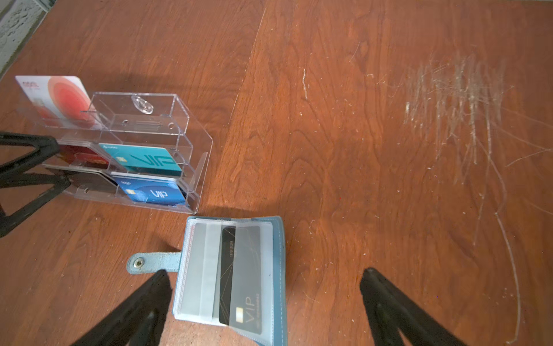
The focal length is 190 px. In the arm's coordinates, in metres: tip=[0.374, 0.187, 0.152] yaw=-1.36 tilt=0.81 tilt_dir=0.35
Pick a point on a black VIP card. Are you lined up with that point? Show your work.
Black VIP card: at (240, 278)
Going straight down, the gripper lands at: (277, 262)
Gap right in the image: about -0.040 m
Gap up in the image: about -0.017 m
Image right, in the arm's axes = (cos(yaw), sin(yaw)) = (cos(-1.36), sin(-1.36)) = (0.209, -0.978)
Image up, in the arm's axes = (-sin(yaw), cos(yaw)) = (0.978, 0.209)
Move = gap right * image right + gap up * image up = -0.040 * (0.209, -0.978) + (-0.017) * (0.978, 0.209) = (-0.025, 0.036) m
Goal = tip + move = (0.374, 0.187) + (-0.025, 0.036) = (0.349, 0.223) m
Distance to move = sqrt((-0.025)^2 + 0.036^2) = 0.044 m
Lined up (within 0.02 m)? 0.044 >= 0.02, so no
